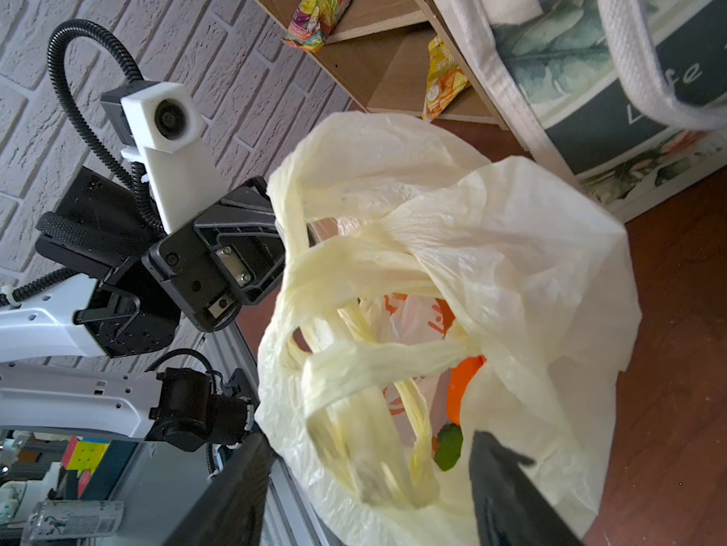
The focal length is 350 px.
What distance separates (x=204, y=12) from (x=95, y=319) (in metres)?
0.57

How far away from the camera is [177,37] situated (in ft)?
1.98

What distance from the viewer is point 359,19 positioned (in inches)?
16.24

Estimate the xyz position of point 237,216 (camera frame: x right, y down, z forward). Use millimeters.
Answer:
(-72, -31, 203)

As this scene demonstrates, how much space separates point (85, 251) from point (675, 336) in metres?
0.41

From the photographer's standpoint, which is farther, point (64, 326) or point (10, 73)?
point (10, 73)

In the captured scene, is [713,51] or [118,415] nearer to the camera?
[713,51]

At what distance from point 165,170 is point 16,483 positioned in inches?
54.89

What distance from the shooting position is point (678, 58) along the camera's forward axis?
7.53 inches

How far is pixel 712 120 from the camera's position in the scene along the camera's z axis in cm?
18.9

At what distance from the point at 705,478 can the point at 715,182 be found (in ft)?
0.64

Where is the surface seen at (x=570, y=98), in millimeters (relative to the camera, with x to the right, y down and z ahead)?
(123, -98, 204)

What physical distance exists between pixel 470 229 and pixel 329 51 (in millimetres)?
556

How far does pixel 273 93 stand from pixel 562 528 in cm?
79.6

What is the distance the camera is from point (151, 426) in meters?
0.47

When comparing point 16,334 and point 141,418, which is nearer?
point 16,334

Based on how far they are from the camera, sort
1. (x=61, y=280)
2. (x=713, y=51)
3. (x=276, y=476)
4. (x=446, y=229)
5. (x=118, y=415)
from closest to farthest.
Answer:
(x=446, y=229) < (x=713, y=51) < (x=61, y=280) < (x=118, y=415) < (x=276, y=476)

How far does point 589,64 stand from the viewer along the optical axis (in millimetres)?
193

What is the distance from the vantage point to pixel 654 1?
0.18 metres

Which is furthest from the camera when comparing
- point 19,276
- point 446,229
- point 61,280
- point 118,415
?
point 19,276

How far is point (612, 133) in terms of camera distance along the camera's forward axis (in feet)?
0.73

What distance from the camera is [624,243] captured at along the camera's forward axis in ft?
0.42

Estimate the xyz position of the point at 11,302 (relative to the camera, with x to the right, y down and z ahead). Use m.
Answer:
(-0.298, 0.023, 0.305)
